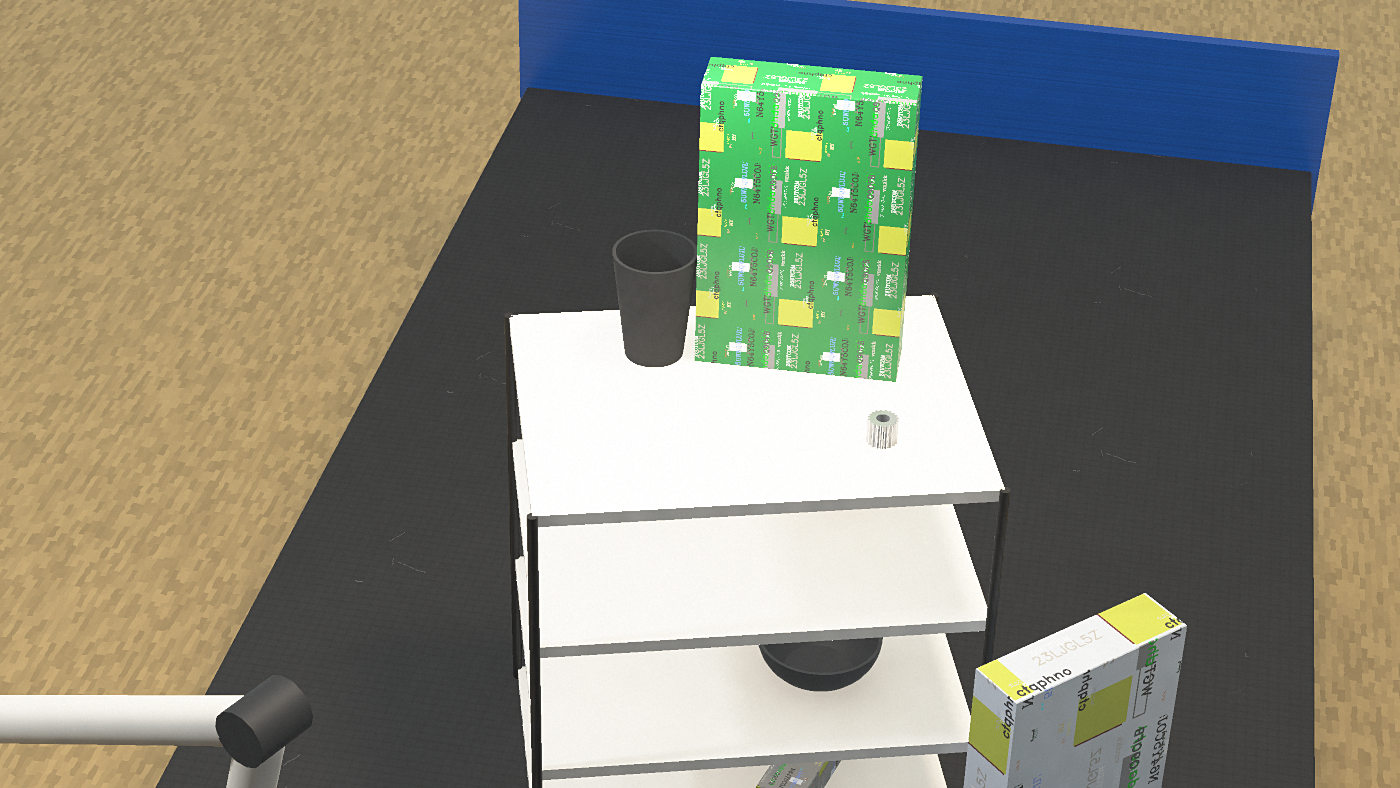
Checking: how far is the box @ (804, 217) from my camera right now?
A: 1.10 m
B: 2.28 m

B

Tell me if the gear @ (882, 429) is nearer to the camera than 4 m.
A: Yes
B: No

A

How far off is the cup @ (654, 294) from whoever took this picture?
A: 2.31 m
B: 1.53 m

A

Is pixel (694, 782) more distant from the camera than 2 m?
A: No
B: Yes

B

